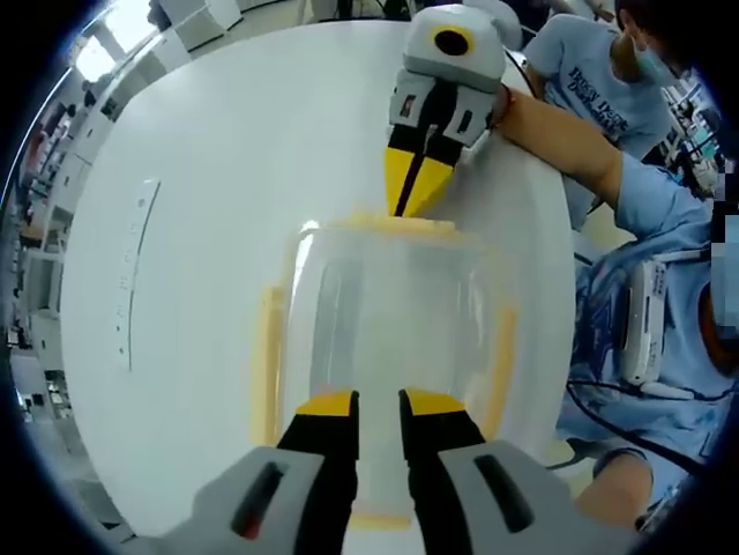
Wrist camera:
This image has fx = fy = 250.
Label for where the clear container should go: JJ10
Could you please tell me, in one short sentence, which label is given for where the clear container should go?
The clear container should go to JJ10.

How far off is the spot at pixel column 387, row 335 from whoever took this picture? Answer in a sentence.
Its depth is about 20.3 cm.

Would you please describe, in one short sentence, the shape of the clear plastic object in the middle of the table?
It is roughly rectangular with rounded corners.

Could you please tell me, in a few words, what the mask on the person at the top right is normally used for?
Covering the nose and mouth.

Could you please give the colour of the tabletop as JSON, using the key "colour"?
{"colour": "white"}

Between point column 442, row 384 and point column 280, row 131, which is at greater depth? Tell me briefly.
Farther: point column 280, row 131

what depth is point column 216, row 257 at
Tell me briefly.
Estimated at 21.8 cm.

